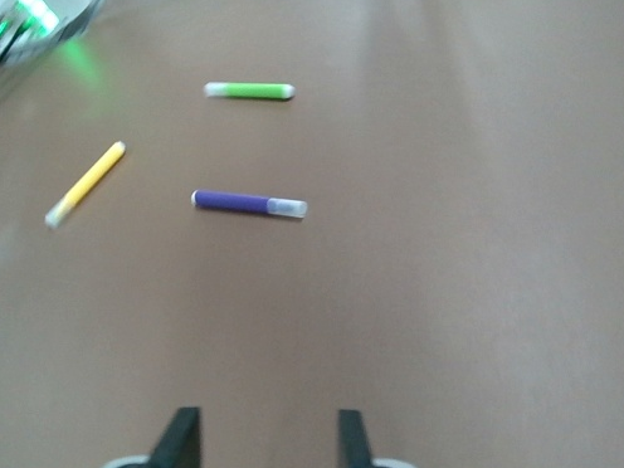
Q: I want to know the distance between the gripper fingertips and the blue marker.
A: approximately 14.0 in
